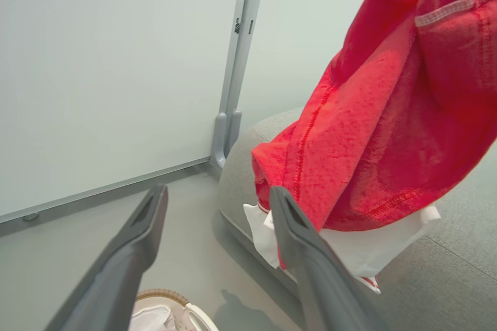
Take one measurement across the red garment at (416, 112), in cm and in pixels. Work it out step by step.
Real size ~ 12.5 cm
Endpoints: (337, 54), (480, 159)
Size in pixels = sqrt((480 - 337)**2 + (159 - 54)**2) = 177 px
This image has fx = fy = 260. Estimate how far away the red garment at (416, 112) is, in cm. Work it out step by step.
Distance = focal length * real size / size in pixels = 260 * 12.5 / 177 = 18.4 cm
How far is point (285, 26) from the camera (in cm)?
77.2
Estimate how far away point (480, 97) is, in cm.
15.1
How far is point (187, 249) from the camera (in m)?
0.651
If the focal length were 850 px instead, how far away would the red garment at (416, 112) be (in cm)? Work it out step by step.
Distance = focal length * real size / size in pixels = 850 * 12.5 / 177 = 60.0 cm
